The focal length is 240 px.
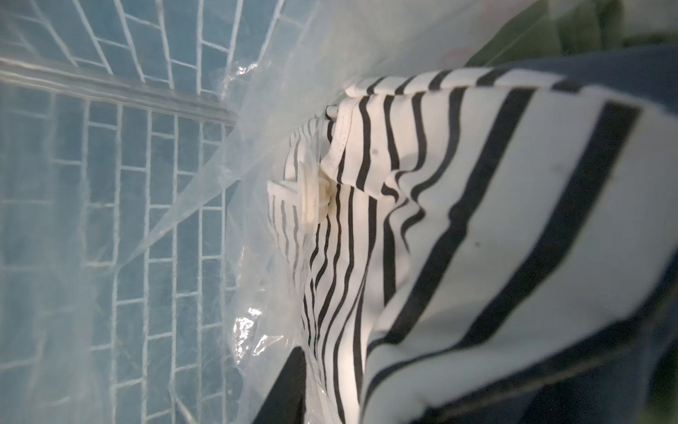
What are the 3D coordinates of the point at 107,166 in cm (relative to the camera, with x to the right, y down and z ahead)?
(-39.3, -8.0, 40.0)

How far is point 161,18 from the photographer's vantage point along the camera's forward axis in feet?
0.965

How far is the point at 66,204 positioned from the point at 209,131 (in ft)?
0.801

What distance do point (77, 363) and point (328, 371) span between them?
0.487 m

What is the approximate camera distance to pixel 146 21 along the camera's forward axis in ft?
0.978

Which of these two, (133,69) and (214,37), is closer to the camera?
(214,37)

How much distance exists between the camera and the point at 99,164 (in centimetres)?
39.5

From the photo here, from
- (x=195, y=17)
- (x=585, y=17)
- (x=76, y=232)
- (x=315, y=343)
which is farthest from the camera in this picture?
(x=76, y=232)

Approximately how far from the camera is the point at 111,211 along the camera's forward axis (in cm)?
39.9

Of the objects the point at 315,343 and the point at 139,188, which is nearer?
the point at 315,343

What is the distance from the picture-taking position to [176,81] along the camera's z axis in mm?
408

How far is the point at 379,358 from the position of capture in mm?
64

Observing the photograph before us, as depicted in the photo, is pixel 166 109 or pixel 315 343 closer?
pixel 315 343

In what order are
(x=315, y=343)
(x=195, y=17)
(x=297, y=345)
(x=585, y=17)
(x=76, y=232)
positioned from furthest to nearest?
(x=76, y=232) → (x=195, y=17) → (x=297, y=345) → (x=315, y=343) → (x=585, y=17)

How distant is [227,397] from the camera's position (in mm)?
464

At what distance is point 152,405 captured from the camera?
0.407 m

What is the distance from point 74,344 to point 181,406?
193mm

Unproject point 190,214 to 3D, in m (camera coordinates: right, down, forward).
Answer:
(-0.288, -0.005, 0.455)

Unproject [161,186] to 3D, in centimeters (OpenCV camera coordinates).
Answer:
(-32.8, -5.4, 43.6)

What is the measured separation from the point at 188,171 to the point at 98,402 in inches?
14.80

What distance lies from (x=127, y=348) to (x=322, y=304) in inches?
17.70

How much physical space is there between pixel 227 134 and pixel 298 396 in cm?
51.7

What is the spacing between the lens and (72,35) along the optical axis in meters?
0.316
